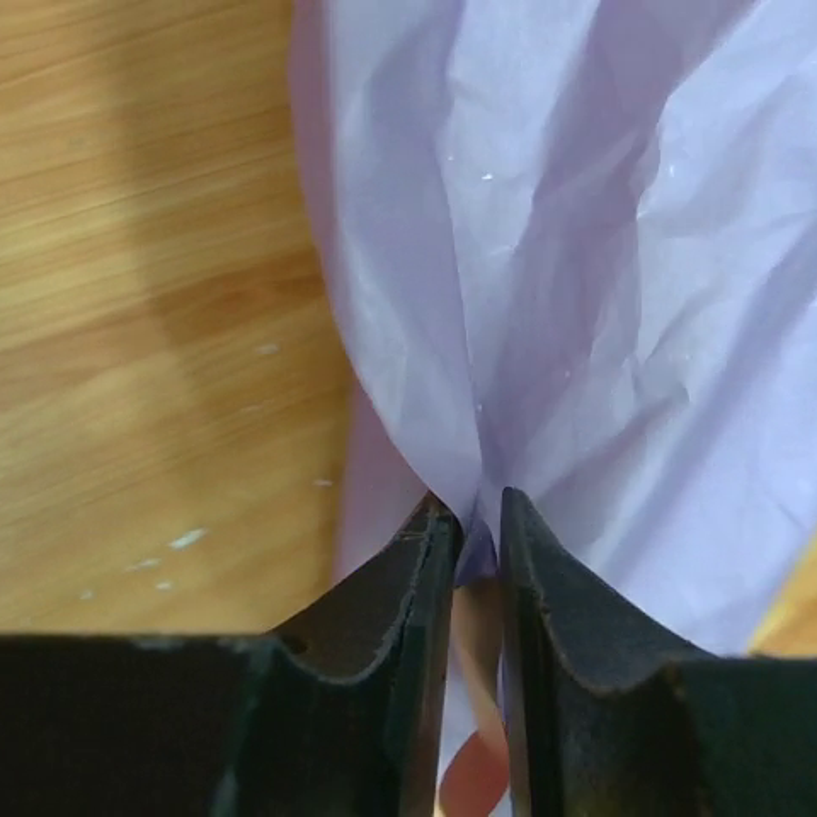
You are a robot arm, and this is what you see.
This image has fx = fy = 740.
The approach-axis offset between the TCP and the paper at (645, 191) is 12 cm.
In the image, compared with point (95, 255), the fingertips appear lower.
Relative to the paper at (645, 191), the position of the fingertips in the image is lower.
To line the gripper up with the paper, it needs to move 5 cm right.
